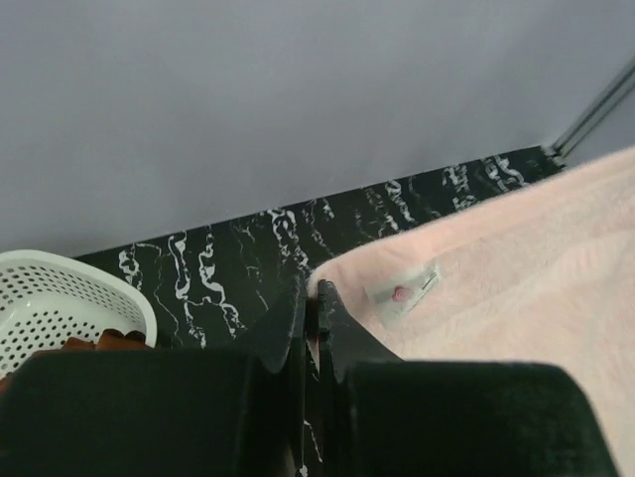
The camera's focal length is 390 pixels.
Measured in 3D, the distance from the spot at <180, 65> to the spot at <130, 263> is 30.5 cm.
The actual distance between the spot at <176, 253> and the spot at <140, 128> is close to 21.2 cm.
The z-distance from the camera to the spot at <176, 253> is 57.0 cm.
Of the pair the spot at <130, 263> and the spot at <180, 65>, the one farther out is the spot at <130, 263>.
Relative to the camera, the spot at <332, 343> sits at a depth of 8.6 cm.
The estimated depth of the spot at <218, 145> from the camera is 47.7 cm.
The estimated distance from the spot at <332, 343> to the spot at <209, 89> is 38.6 cm.
